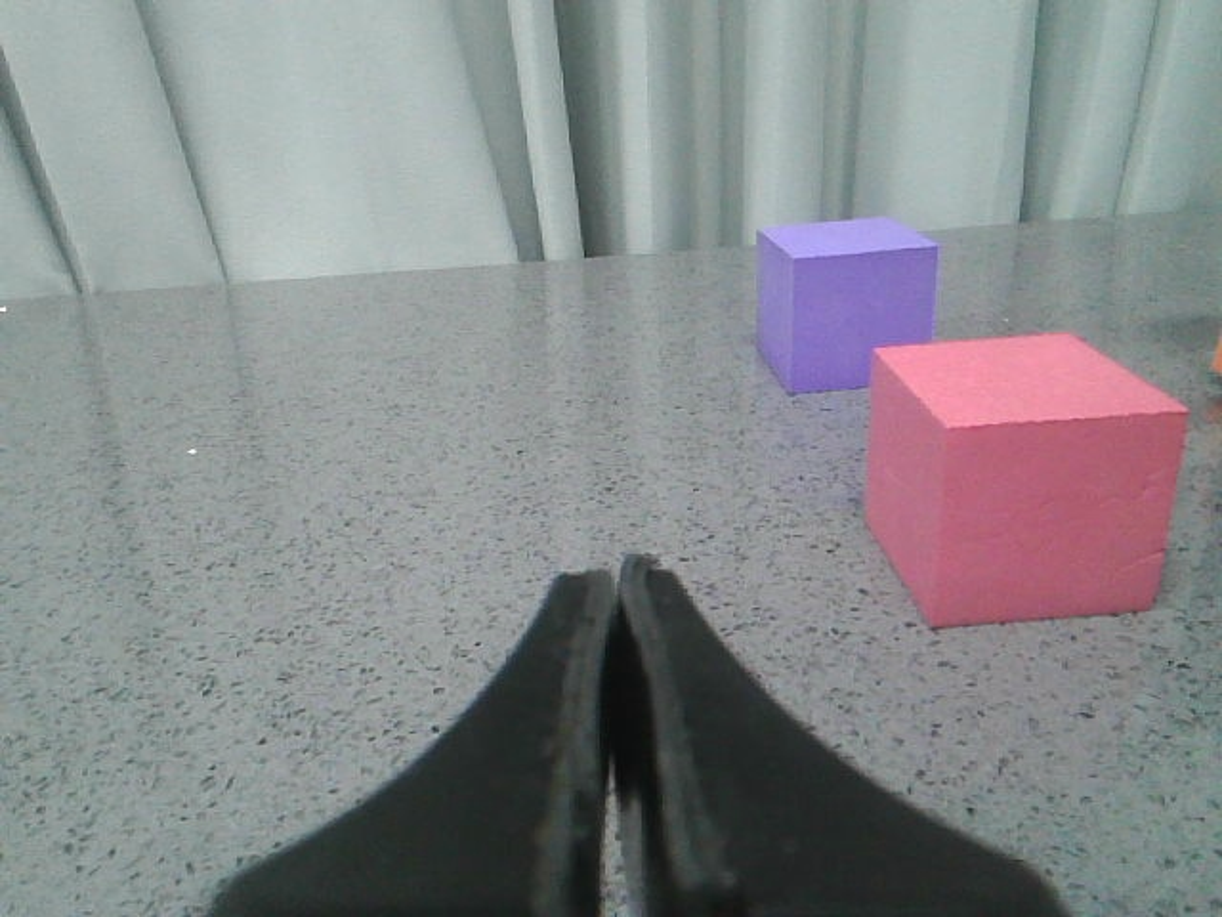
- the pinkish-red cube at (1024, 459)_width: 84 mm
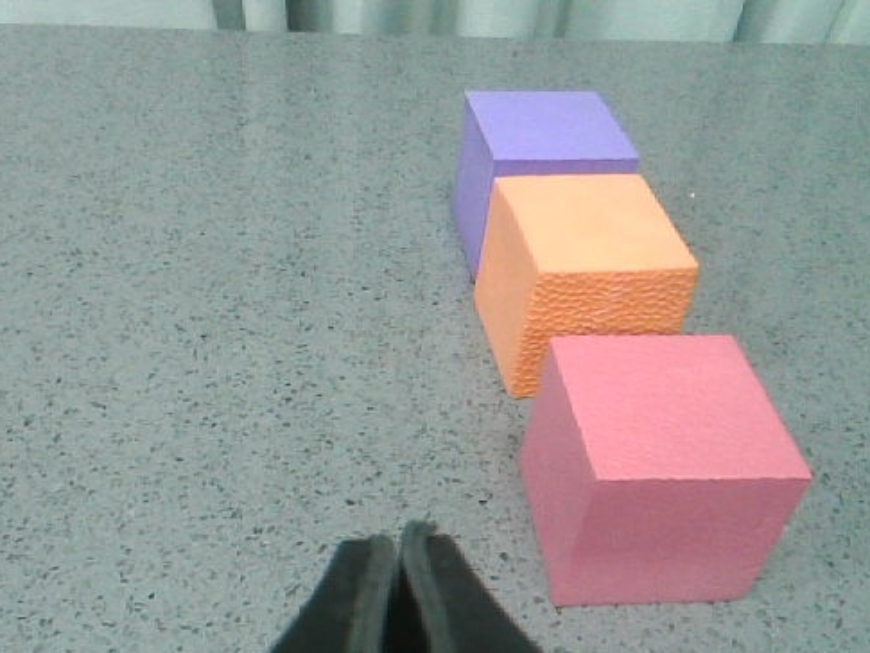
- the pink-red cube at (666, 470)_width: 90 mm
